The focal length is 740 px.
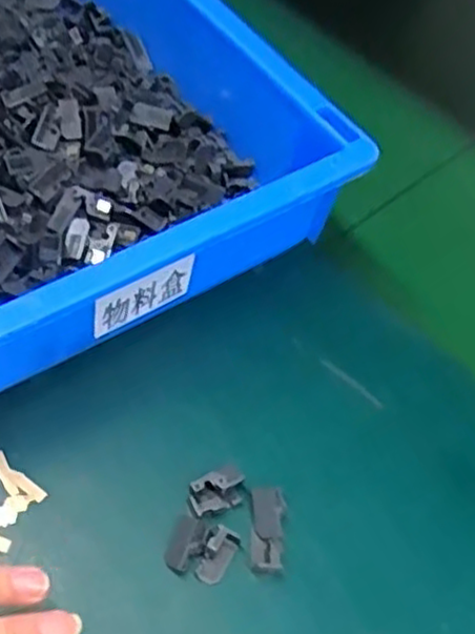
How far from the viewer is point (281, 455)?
31.7cm

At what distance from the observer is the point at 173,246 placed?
0.299m

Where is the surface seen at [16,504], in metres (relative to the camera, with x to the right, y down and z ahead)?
(-0.092, 0.077, 0.289)

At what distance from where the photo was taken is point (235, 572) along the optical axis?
0.933 ft

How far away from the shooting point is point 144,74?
1.416 feet

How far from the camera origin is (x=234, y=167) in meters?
0.396

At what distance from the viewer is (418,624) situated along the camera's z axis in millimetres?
288

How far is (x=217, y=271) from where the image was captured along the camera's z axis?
35.1cm

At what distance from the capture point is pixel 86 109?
0.387m

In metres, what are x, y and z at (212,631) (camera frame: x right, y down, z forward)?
(-0.009, 0.121, 0.271)

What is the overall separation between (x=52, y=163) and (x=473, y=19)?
0.742 m

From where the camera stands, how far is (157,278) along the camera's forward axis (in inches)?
12.67

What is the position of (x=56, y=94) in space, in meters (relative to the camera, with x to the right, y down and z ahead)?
(-0.093, -0.109, 0.386)
